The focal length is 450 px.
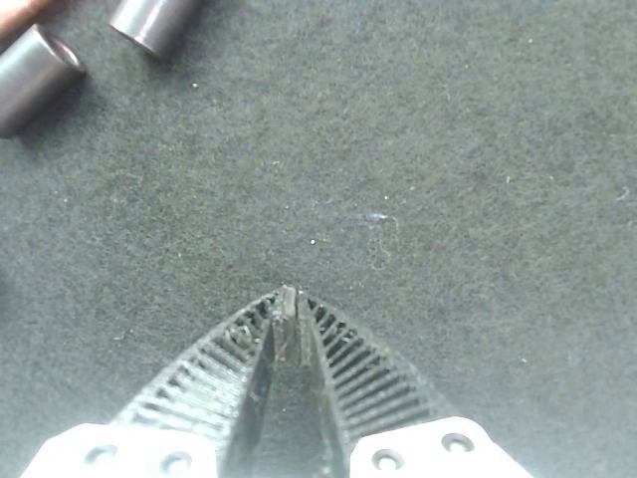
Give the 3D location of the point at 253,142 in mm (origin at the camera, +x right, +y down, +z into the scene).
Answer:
(-21, -30, 155)

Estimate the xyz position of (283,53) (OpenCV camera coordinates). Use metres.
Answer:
(-0.011, -0.061, 0.154)

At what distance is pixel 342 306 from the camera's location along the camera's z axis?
148 mm

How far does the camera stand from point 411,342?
0.471 feet

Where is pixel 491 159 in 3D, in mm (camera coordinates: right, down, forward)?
(54, -22, 140)

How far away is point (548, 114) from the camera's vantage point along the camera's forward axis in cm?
13.8

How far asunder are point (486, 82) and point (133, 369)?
15.3 cm

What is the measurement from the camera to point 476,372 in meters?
0.14

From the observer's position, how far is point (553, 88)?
0.451 ft

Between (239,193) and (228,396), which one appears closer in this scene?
(228,396)

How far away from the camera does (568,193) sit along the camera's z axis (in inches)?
5.35

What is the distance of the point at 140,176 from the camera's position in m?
0.16

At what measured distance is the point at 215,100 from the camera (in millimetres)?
158

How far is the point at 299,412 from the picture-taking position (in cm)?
15.0

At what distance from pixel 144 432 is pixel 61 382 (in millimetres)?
109

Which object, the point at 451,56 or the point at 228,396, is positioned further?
the point at 451,56

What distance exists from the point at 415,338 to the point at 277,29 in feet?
0.37

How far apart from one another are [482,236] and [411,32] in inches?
2.72

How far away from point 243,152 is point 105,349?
87 mm

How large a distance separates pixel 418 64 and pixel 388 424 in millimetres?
110
